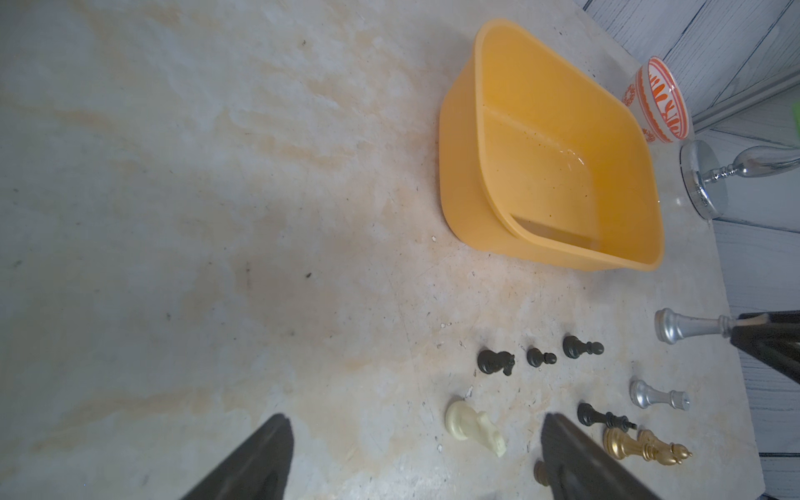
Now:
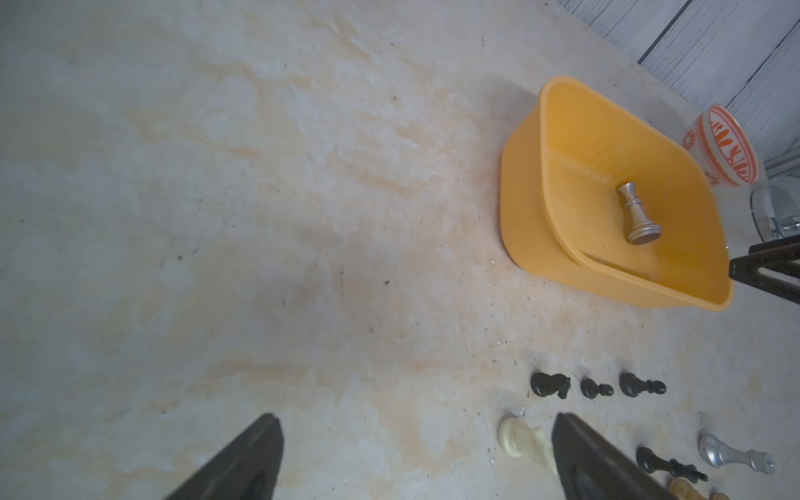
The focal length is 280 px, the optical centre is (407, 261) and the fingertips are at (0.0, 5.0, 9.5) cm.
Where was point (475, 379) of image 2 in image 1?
[419, 368]
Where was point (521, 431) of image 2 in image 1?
[467, 415]
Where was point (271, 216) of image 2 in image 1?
[137, 205]
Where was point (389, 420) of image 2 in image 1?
[322, 430]
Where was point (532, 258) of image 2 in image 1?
[474, 233]
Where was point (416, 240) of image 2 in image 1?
[342, 221]
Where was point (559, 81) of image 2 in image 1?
[496, 24]
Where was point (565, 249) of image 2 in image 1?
[505, 224]
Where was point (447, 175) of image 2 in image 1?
[377, 140]
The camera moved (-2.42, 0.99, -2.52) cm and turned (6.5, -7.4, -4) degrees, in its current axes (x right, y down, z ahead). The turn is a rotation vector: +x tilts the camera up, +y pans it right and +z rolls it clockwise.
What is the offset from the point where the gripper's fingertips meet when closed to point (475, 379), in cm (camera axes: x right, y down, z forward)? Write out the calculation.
Same point in image 1: (419, 368)
Lens distortion: small
With the camera's turn undone = (419, 368) rotated by (-6.5, 7.4, 4) degrees = (448, 410)
Disparity in y = 410 - 379 = 31 px
Pixels from centre = 410 - 261 = 149 px
Depth = (focal length * move down - pixels from centre * move ahead) / disparity = (280 * 0.99 - 149 * (-2.52)) / 31 = (277.2 - (-375.48)) / 31 = 652.68 / 31 = 21.1 cm
Right of the camera ≈ 5.1 cm
Down from the camera ≈ 8.3 cm
From the fingertips = (right, down, depth) - fingertips = (5.1, 8.3, 21.1) - (0.0, 5.0, 9.5) = (5.1, 3.3, 11.6) cm
Is that point where the fingertips would close? no
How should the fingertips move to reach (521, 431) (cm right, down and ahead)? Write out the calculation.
Same point in image 1: (467, 415)
Lens distortion: small
With the camera's turn undone = (467, 415) rotated by (-6.5, 7.4, 4) degrees = (499, 472)
Disparity in y = 472 - 431 = 41 px
Pixels from centre = 472 - 261 = 211 px
Depth = (focal length * move down - pixels from centre * move ahead) / disparity = (280 * 0.99 - 211 * (-2.52)) / 41 = (277.2 - (-531.72)) / 41 = 808.92 / 41 = 19.7 cm
Right of the camera ≈ 8.0 cm
Down from the camera ≈ 11.2 cm
From the fingertips = (right, down, depth) - fingertips = (8.0, 11.2, 19.7) - (0.0, 5.0, 9.5) = (8.0, 6.2, 10.2) cm
Is that point where the fingertips would close? no
